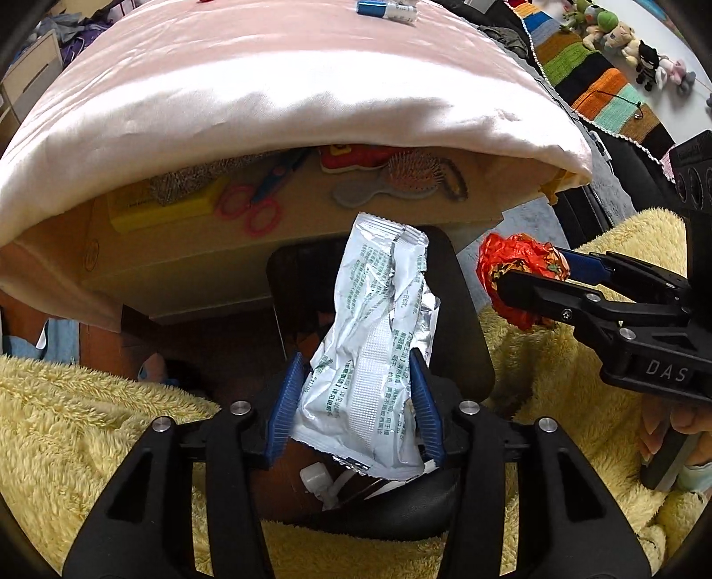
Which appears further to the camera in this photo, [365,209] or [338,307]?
[365,209]

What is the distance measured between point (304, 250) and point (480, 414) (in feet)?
0.673

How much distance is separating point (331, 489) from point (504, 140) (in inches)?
17.48

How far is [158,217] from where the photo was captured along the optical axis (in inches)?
7.89

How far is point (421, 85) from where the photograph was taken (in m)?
0.114

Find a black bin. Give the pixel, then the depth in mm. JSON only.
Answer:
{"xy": [471, 338], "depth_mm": 254}

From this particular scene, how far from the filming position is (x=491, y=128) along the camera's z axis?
13.1cm

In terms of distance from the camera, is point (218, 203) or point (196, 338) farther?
point (196, 338)

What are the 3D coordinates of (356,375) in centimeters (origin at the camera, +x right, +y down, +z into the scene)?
(0.0, 3.4, 10.2)

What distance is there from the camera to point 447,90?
11.9 centimetres

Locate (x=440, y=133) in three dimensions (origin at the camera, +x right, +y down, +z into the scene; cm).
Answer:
(4.5, -8.2, 12.5)

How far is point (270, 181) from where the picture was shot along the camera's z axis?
245 mm

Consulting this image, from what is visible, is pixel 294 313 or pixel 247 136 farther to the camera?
pixel 294 313

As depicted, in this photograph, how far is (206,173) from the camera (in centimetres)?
19.4

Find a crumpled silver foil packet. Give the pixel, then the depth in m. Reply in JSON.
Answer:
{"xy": [378, 348], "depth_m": 0.108}

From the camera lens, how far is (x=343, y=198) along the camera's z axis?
0.261m

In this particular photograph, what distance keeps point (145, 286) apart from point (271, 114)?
0.841 feet

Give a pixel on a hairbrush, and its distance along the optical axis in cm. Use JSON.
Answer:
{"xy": [413, 171], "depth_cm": 28.0}

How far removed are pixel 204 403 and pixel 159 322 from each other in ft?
0.681

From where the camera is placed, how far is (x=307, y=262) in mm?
241
